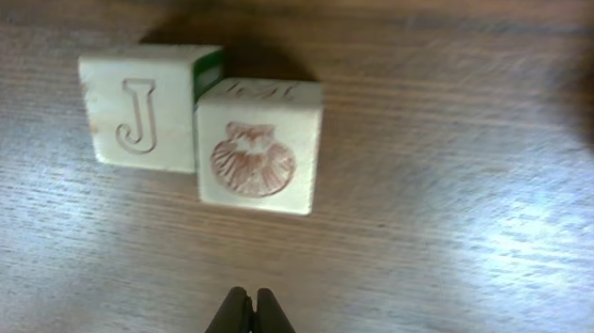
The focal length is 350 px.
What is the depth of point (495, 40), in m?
0.092
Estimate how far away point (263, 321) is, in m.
0.071
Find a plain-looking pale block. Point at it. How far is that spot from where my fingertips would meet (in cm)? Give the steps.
Where the fingertips would meet: pixel (248, 305), depth ≈ 9.5 cm
Plain-looking pale block: pixel (258, 114), depth ≈ 8.2 cm
Ahead = object depth - fingertip depth = 8.2 - 9.5 = -1.3 cm
Right of the fingertips ≈ 0.2 cm
Down from the fingertips ≈ -5.0 cm
Distance = √(ahead² + right² + down²) = √((-1.3)² + 0.2² + (-5.0)²) = 5.2 cm
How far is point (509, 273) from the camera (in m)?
0.121
